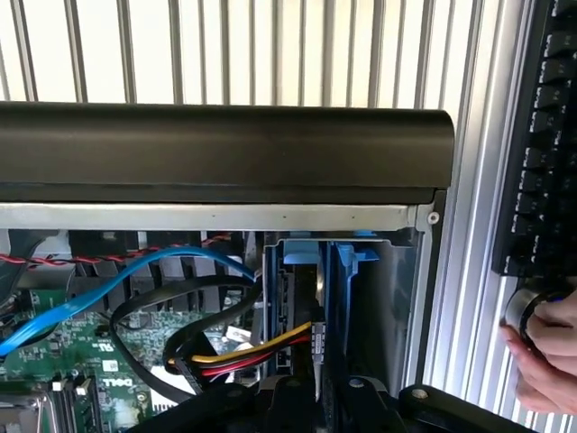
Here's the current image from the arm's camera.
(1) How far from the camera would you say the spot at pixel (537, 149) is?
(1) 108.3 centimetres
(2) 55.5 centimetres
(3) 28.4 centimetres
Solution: (3)
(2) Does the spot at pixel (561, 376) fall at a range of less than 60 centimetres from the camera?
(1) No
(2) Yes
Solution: (2)
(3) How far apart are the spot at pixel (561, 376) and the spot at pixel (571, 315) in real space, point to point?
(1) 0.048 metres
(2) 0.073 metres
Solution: (2)
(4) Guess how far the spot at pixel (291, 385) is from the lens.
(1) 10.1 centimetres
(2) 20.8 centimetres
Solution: (1)
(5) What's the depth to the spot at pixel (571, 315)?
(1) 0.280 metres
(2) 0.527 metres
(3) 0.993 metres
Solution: (1)
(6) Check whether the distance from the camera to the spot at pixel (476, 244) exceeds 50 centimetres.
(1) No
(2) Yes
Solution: (1)
